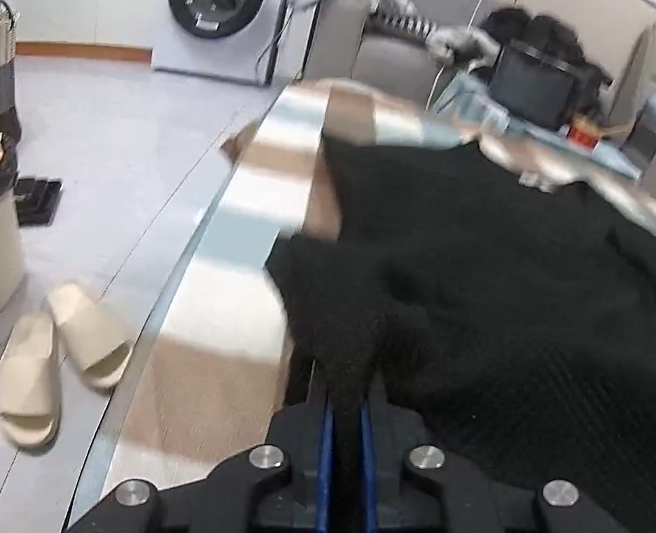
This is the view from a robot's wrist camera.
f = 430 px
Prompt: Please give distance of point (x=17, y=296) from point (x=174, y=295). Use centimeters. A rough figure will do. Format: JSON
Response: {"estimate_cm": 92}

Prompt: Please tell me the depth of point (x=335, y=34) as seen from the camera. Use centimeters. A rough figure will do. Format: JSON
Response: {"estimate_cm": 169}

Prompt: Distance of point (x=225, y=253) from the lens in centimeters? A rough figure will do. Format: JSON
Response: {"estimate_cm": 31}

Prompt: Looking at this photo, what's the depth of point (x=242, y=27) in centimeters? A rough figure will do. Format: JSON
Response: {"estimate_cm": 196}

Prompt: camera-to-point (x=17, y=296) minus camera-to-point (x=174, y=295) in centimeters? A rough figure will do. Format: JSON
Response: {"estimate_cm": 61}

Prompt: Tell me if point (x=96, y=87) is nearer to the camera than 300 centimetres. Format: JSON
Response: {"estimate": true}

